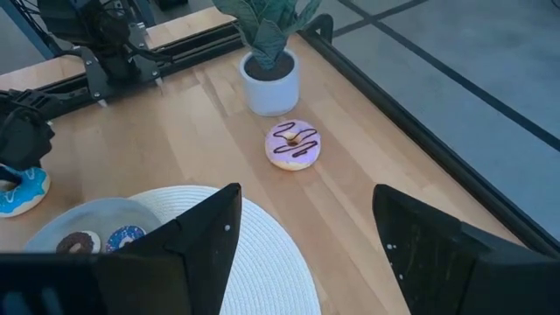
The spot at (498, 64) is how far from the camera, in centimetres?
It's about 192.3 centimetres away.
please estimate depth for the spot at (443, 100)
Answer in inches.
69.2 inches from the camera.
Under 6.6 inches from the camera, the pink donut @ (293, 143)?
no
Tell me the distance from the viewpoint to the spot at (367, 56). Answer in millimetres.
I'd estimate 2028 millimetres.
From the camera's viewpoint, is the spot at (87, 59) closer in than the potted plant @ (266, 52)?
no
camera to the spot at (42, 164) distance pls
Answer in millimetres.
The camera is 453 millimetres from the spot at (42, 164).
